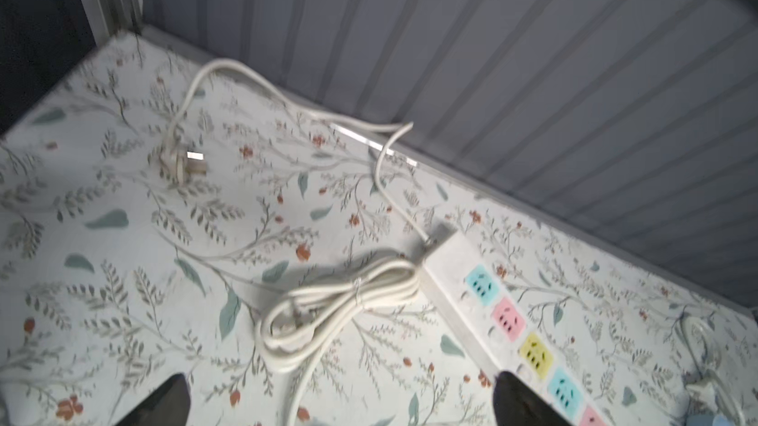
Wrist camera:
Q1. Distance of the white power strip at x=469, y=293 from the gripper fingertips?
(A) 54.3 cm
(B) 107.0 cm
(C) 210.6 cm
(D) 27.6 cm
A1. D

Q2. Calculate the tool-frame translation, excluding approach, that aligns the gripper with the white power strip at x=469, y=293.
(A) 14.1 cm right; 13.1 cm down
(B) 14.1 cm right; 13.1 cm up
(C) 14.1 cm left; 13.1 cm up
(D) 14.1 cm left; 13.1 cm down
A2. A

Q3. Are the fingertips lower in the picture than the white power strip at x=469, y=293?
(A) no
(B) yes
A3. B

